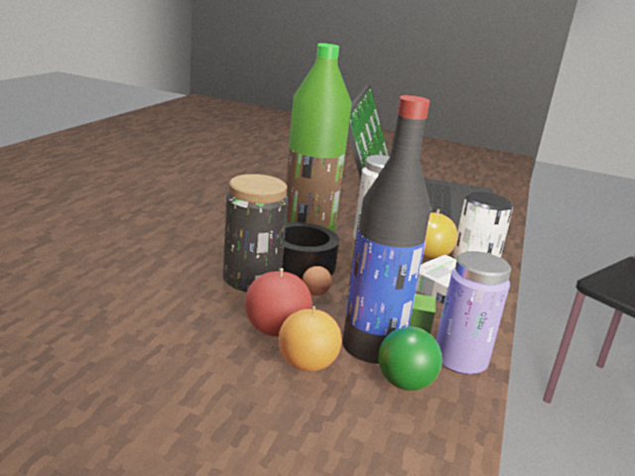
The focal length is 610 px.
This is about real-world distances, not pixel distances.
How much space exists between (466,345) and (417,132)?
248mm

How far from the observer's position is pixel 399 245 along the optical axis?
0.649 m

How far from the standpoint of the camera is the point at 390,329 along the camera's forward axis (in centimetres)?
69.3

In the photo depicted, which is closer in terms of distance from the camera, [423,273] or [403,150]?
[403,150]

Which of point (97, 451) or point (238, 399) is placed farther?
point (238, 399)

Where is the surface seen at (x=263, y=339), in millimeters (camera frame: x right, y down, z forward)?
(-65, 122, 731)

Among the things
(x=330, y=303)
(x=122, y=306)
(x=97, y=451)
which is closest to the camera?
(x=97, y=451)

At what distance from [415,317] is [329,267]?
166mm

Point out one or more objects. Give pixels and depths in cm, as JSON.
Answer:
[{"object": "bottle", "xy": [317, 143], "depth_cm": 90.2}, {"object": "ball", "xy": [410, 358], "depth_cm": 63.3}, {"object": "jar", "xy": [253, 229], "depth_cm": 78.7}]

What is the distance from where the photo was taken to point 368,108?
1.217 m

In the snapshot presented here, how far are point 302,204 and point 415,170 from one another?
1.088 ft

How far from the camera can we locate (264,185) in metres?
0.797

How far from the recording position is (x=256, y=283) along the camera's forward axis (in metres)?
0.723

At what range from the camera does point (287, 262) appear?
87.0 cm

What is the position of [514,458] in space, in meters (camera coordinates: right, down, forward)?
(0.589, 0.660, 1.822)

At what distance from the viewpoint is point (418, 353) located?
63.5 cm

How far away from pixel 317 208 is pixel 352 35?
0.956 meters

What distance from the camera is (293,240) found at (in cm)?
94.6
